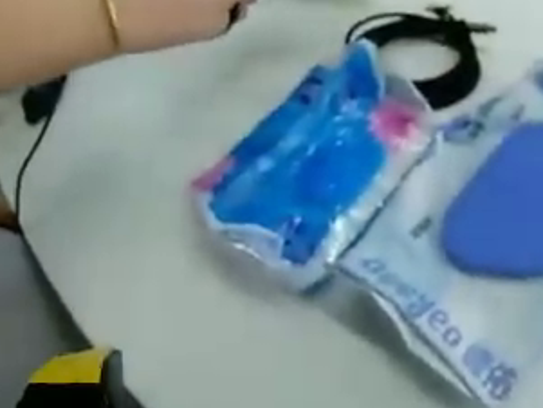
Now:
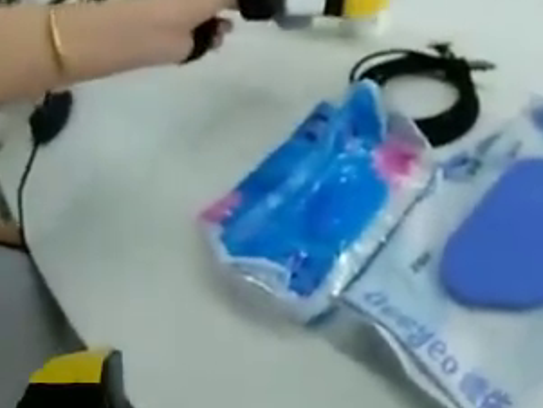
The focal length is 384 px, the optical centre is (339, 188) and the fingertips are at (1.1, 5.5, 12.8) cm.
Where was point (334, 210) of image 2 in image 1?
[330, 174]
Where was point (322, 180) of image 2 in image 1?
[317, 143]
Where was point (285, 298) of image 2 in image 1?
[278, 267]
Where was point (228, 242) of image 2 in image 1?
[217, 209]
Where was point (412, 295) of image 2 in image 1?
[411, 261]
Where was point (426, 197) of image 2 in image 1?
[426, 160]
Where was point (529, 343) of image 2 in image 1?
[535, 313]
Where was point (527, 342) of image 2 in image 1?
[533, 311]
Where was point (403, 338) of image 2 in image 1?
[402, 307]
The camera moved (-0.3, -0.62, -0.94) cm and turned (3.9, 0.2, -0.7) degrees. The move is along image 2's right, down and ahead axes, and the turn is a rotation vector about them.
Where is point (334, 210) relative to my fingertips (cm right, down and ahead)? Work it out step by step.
Same point in image 1: (330, 174)
Lens distortion: small
Corrected for the turn = (330, 174) rotated by (-3.9, -0.2, 0.7) degrees = (329, 200)
Disparity in y = 200 - 210 = -10 px
Pixels from centre = 200 - 188 = 12 px
Depth = (focal length * move down - pixels from centre * move ahead) / disparity = (384 * (-0.62) - 12 * (-0.94)) / (-10) = (-238.08 - (-11.28)) / (-10) = -226.8 / (-10) = 22.7 cm
Right of the camera = (x - centre x) * depth / focal length = (334 - 339) * 22.7 / 384 = -0.3 cm
Down from the camera = (y - centre y) * depth / focal length = (210 - 188) * 22.7 / 384 = 1.3 cm
From the fingertips = (right, down, depth) - fingertips = (-0.3, 1.3, 22.7) - (1.1, 5.5, 12.8) = (-1.4, -4.2, 9.9) cm
Between the fingers? no
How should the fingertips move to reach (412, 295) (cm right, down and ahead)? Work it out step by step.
Same point in image 1: (411, 261)
Lens distortion: small
Corrected for the turn = (411, 261) rotated by (-3.9, -0.2, 0.7) degrees = (410, 289)
Disparity in y = 289 - 295 = -6 px, too small to triangulate
Depth: about 18.5 cm
Right of the camera: about 3.6 cm
Down from the camera: about 5.4 cm
From the fingertips = (right, down, depth) - fingertips = (3.6, 5.4, 18.5) - (1.1, 5.5, 12.8) = (2.5, -0.1, 5.7) cm
Between the fingers? no
